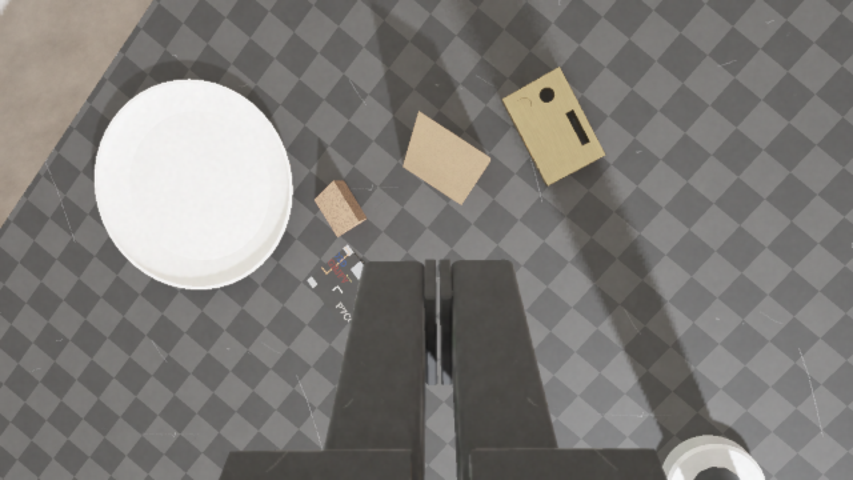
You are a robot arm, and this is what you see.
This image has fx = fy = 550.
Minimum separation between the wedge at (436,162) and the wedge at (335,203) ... 57 millimeters
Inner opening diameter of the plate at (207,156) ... 201 millimeters
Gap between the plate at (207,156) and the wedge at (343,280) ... 46 millimeters
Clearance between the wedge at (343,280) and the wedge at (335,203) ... 12 millimeters
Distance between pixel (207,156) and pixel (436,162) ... 238 millimeters
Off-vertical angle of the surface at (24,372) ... 90 deg
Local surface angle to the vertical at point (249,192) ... 90 deg
